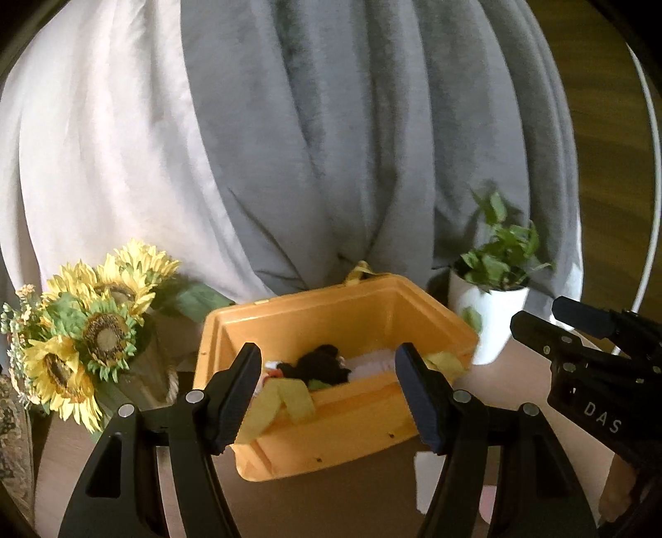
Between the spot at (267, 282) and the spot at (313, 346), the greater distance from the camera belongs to the spot at (267, 282).
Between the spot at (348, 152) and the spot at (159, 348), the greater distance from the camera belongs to the spot at (348, 152).
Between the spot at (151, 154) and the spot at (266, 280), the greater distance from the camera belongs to the spot at (266, 280).
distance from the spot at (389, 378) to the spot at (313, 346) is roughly 187 millimeters
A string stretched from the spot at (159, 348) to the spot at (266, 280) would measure 236 millimeters.
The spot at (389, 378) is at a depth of 201 millimeters.
